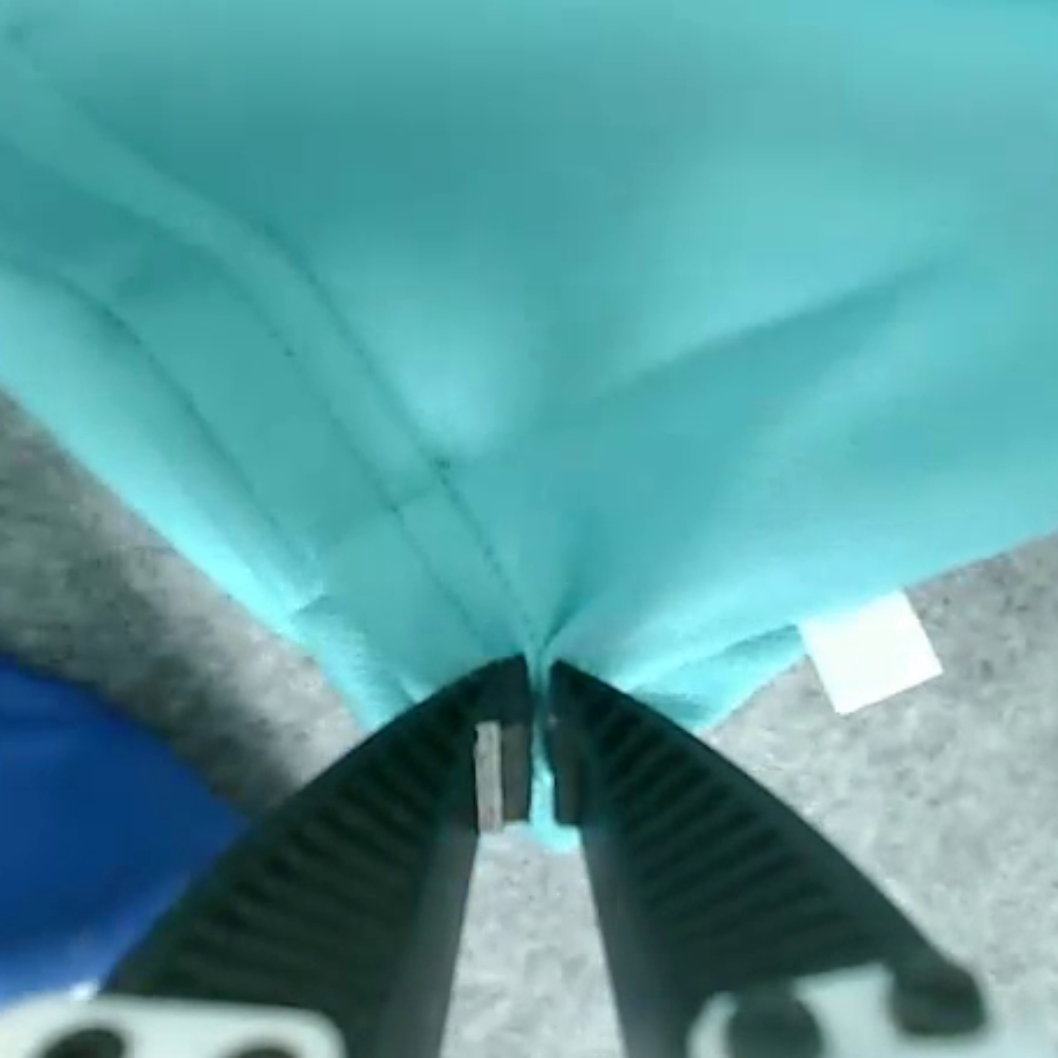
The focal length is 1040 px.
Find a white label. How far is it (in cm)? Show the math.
Pixel: (871, 650)
Opposite edges: (817, 673), (924, 628)
Span in pixels = sqrt((924 - 817)**2 + (673 - 628)**2) = 116 px
Actual span ~ 1.8 cm
Distance from the camera = focal length * actual span / span in pixels = 1040 * 1.8 / 116 = 16.1 cm
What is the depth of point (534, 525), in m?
0.128
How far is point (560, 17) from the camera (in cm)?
10.7
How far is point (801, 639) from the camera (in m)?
0.148
